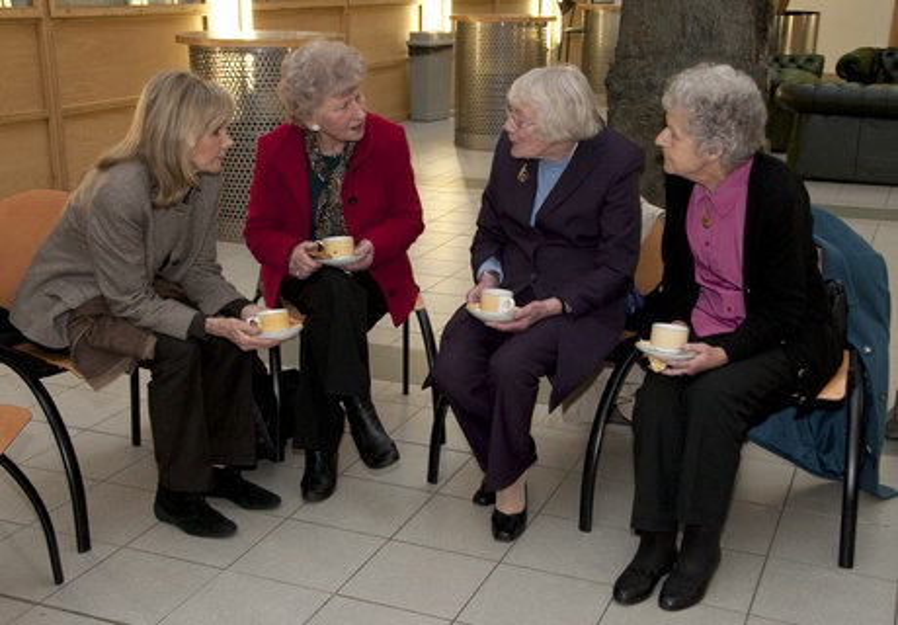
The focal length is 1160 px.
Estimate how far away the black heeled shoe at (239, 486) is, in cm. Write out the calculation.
Opposite edges: (212, 478), (281, 502)
Real size across the view ≈ 19.6 cm
Size in the image = √((281 - 212)² + (502 - 478)²) = 73 px
Distance from the camera = focal length × real size / size in the image = 1160 × 19.6 / 73 = 311.5 cm
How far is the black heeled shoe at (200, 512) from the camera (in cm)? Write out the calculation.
Opposite edges: (153, 506), (237, 525)
Real size across the view ≈ 21.8 cm
Size in the image = √((237 - 153)² + (525 - 506)²) = 86 px
Distance from the camera = focal length × real size / size in the image = 1160 × 21.8 / 86 = 294.0 cm
